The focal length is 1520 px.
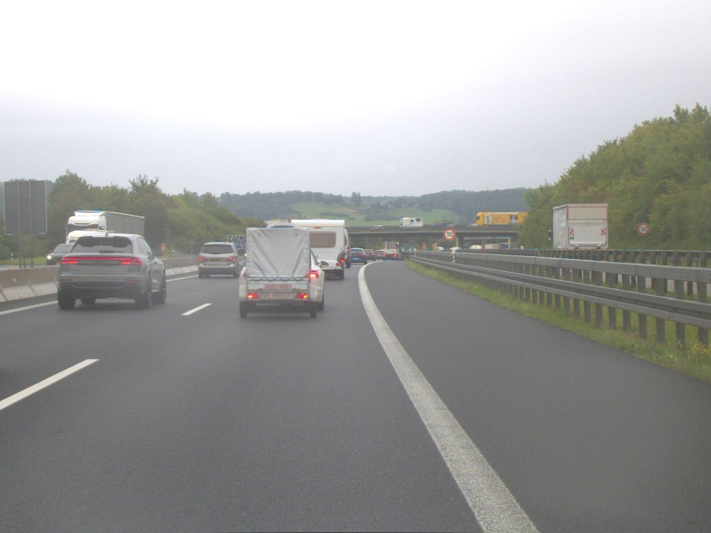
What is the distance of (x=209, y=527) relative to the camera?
7.99 metres

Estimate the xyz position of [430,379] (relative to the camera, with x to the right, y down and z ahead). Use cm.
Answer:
(83, 125, 1695)

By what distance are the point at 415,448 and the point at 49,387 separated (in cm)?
563

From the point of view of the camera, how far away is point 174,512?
865cm

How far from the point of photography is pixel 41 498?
8976mm

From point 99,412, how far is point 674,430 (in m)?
4.91

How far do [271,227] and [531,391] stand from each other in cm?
1429

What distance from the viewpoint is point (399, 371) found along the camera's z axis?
59.6ft

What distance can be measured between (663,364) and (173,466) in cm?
1052

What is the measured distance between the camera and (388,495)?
922cm

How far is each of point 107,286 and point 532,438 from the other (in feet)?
72.5

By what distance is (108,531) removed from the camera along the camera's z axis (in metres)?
8.04

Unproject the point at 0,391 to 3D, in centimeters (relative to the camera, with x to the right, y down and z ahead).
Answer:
(-361, 126, 1544)

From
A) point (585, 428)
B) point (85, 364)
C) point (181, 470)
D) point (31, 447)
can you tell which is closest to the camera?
point (181, 470)

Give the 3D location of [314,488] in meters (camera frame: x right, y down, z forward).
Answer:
(-0.26, 1.38, 9.52)

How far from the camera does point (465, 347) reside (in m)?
22.0

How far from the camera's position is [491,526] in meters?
8.22

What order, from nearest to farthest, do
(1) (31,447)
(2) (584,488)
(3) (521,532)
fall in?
(3) (521,532)
(2) (584,488)
(1) (31,447)

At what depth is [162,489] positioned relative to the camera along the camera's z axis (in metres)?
9.49

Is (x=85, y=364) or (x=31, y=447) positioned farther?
(x=85, y=364)

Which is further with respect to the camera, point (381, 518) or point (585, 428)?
point (585, 428)

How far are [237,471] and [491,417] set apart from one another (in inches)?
152

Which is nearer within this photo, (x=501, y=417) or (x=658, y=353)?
(x=501, y=417)
